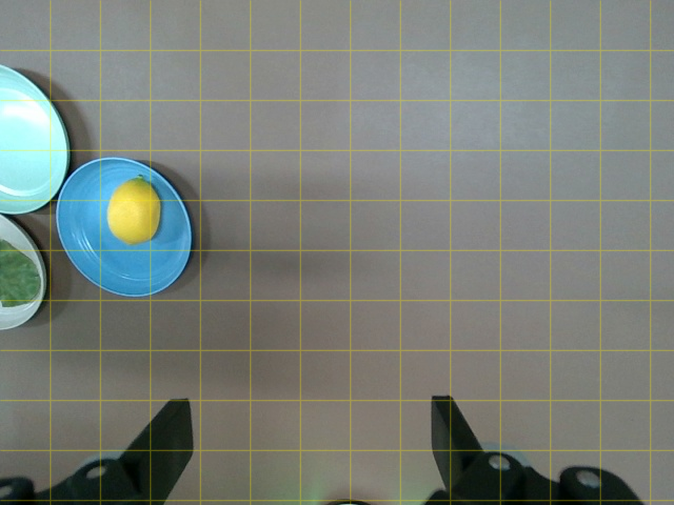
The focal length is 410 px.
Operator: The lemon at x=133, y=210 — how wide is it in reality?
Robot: Around 7.6cm.
